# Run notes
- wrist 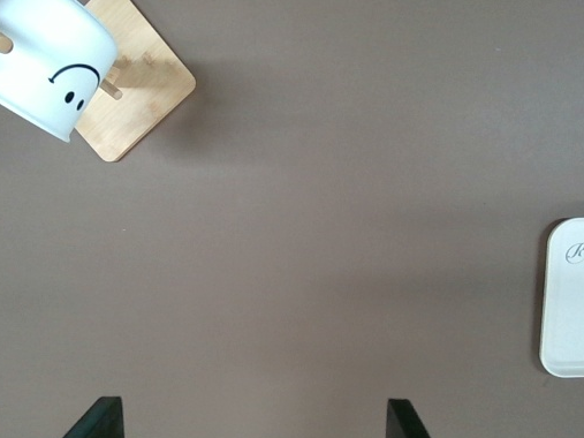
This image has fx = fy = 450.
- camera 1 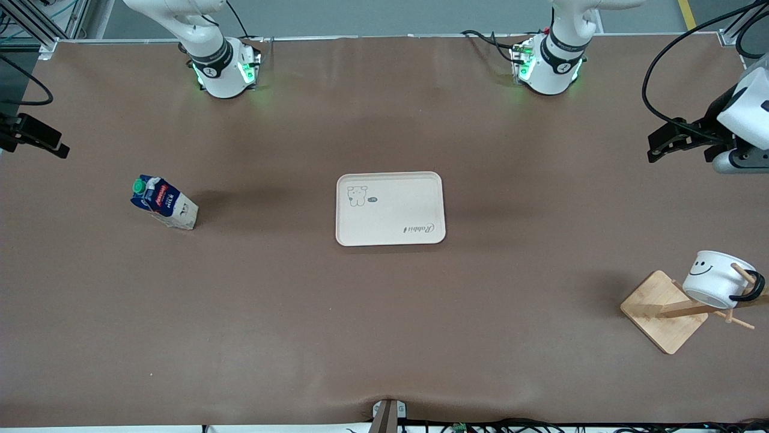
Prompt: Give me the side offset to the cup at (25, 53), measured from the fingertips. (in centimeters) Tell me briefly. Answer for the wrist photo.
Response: 16.1 cm to the left, more or less.

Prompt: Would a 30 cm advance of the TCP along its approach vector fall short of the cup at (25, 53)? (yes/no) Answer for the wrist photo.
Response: no

